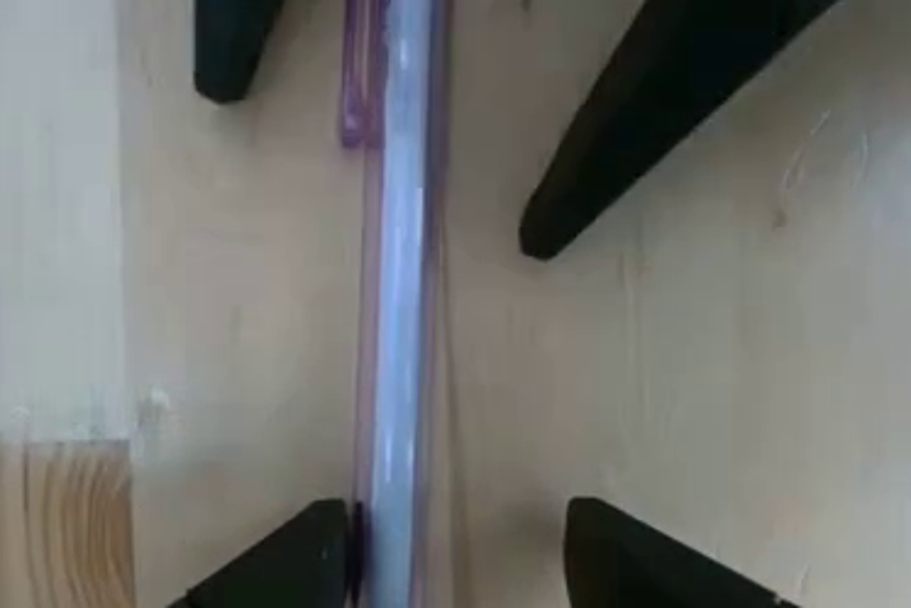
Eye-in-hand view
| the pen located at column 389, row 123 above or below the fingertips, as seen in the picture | above |
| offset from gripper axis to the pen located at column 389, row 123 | 1.0 cm left; 5.4 cm up |
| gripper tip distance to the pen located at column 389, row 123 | 5.8 cm |
